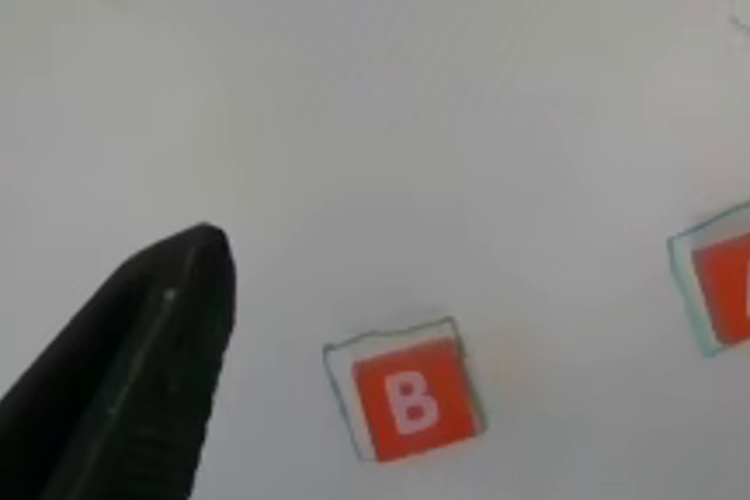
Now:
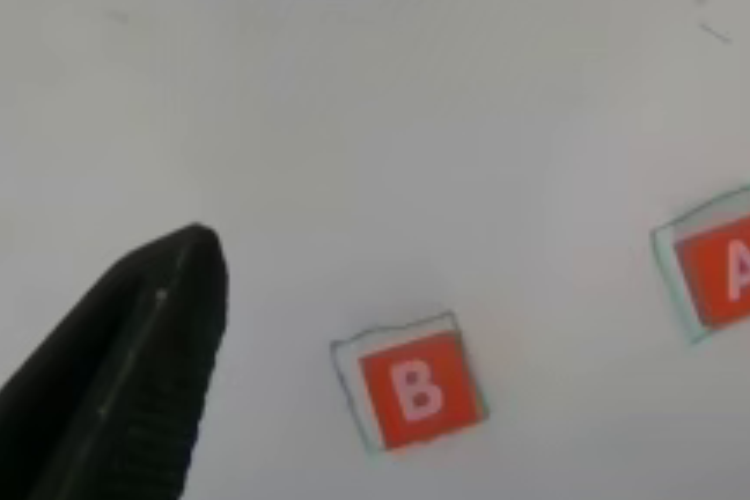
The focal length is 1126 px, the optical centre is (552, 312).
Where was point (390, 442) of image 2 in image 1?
[383, 455]
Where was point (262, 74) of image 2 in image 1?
[260, 59]
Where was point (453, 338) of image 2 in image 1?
[452, 345]
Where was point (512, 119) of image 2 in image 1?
[525, 116]
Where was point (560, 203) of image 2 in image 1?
[573, 206]
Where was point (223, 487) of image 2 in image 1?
[208, 493]
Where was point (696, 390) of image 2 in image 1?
[707, 409]
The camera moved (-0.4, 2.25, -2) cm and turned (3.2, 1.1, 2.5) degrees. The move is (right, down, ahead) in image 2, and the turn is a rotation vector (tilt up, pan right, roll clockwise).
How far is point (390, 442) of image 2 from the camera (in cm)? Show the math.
Match in image 1: (383, 455)
Lens distortion: small
With the camera's turn undone = (383, 455) rotated by (-3.2, -1.1, -2.5) degrees = (367, 528)
Shift in y = 528 - 442 = 86 px
Pixels from centre = 528 - 312 = 216 px
Depth = (focal length × move down - pixels from centre × move ahead) / shift = (1126 × 2.25 - 216 × (-2)) / 86 = (2533.5 - (-432)) / 86 = 2965.5 / 86 = 34.5 cm
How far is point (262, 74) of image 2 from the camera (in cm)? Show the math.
Match in image 1: (260, 59)
Lens distortion: small
With the camera's turn undone = (260, 59) rotated by (-3.2, -1.1, -2.5) degrees = (231, 136)
Shift in y = 136 - 74 = 62 px
Pixels from centre = 136 - 312 = -176 px
Depth = (focal length × move down - pixels from centre × move ahead) / shift = (1126 × 2.25 - (-176) × (-2)) / 62 = (2533.5 - 352) / 62 = 2181.5 / 62 = 35.2 cm
